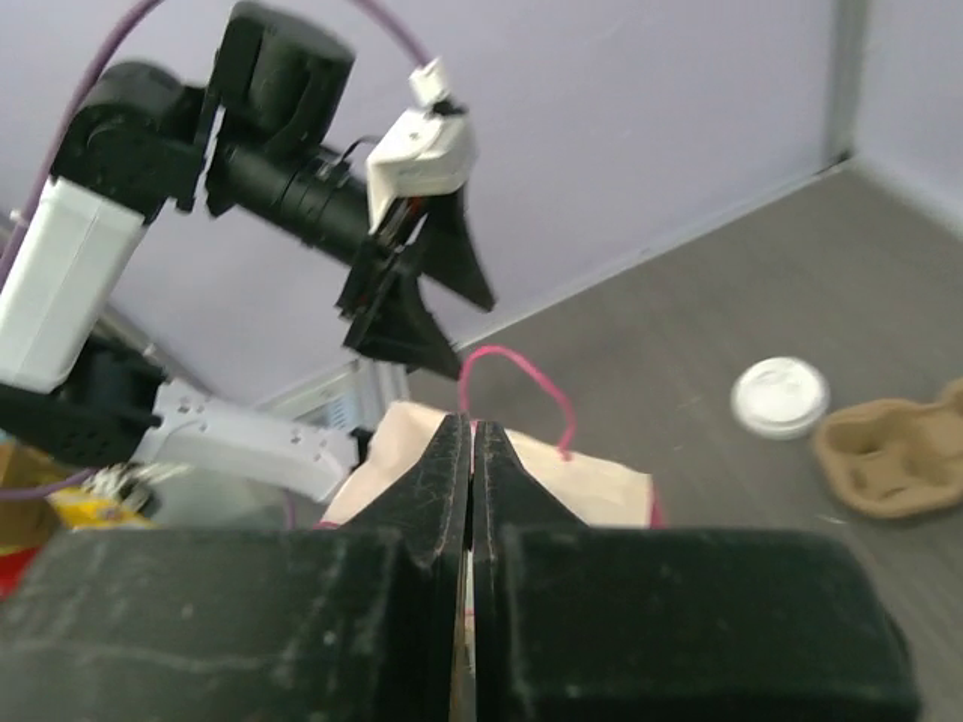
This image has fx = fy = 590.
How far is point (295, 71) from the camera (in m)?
0.319
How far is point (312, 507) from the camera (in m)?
0.780
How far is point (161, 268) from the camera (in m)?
0.753
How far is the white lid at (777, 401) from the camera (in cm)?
61.7
